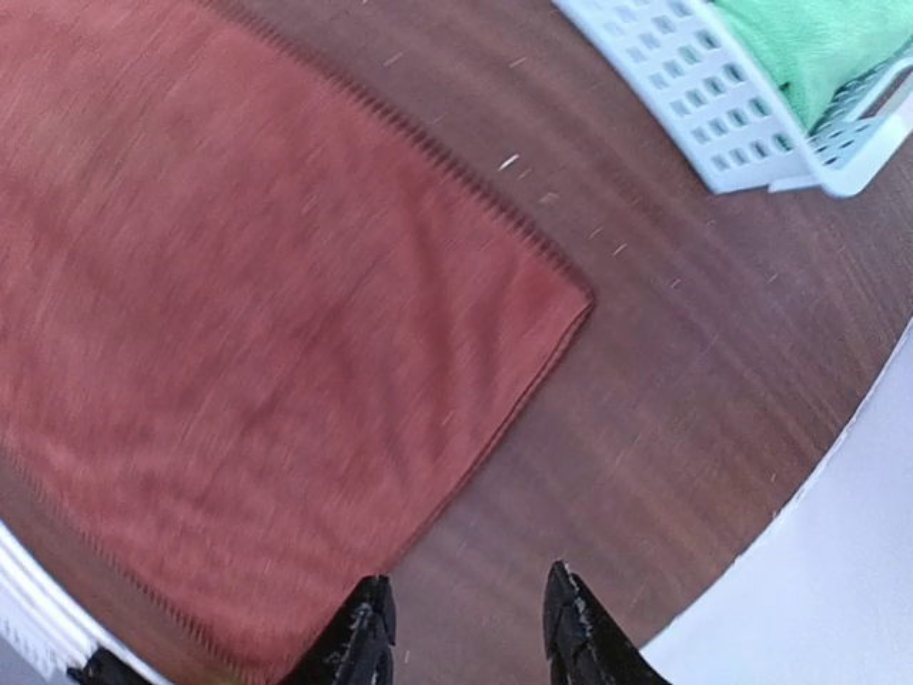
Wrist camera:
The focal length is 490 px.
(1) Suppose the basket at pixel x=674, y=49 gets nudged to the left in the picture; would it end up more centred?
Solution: yes
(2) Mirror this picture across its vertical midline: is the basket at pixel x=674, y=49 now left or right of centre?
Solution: left
